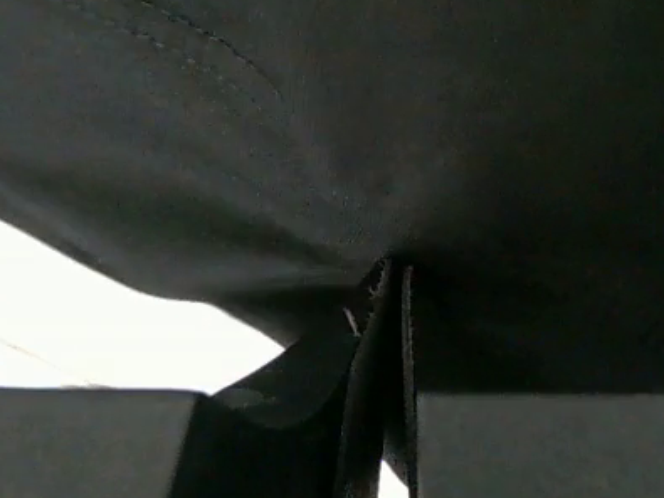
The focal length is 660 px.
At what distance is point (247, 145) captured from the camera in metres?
0.15

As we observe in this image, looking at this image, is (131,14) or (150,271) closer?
(131,14)

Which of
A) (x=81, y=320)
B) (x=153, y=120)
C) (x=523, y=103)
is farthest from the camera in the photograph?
(x=81, y=320)

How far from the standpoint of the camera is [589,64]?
0.09 m

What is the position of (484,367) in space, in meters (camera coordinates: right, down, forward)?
(0.020, 0.016, 0.088)

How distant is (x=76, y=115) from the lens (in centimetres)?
16.5

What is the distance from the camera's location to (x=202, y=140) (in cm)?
15.1

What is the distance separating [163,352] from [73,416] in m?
0.24

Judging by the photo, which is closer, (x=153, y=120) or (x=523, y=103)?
(x=523, y=103)

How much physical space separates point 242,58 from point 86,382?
0.25m

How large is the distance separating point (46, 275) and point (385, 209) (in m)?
0.17

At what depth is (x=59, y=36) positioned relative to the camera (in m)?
0.15

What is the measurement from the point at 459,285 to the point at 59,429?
10.8cm

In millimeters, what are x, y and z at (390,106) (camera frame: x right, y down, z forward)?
(10, -25, 117)

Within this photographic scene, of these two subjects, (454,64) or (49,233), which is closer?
(454,64)

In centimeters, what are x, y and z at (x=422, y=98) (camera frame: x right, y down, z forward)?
(1.6, -2.6, 11.2)

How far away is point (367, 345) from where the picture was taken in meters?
0.11

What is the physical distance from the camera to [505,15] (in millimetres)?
94

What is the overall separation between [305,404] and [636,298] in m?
0.07

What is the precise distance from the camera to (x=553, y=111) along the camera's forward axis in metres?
0.10

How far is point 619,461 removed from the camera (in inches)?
1.22

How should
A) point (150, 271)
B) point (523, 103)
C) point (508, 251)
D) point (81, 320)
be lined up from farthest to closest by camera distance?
point (81, 320), point (150, 271), point (508, 251), point (523, 103)

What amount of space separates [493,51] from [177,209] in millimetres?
98
